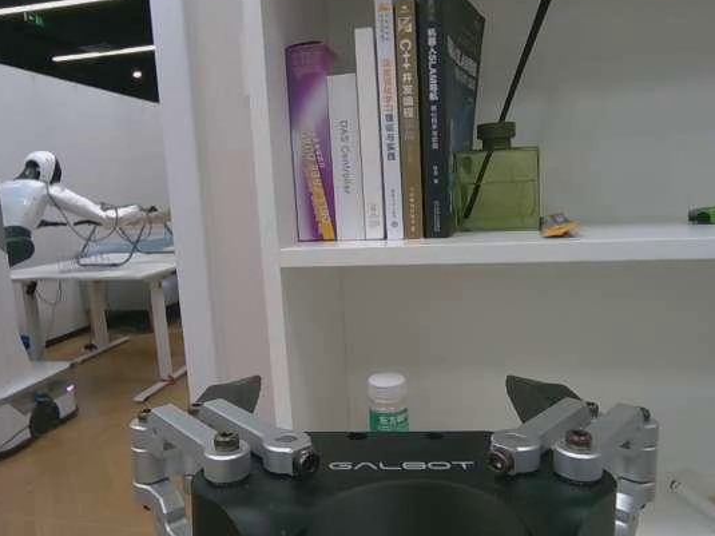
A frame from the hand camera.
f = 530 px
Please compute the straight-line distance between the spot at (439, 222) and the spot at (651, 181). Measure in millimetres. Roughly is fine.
about 317 mm
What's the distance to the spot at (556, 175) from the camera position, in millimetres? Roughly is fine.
about 676 mm
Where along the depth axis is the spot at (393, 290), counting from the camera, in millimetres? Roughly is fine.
about 747 mm
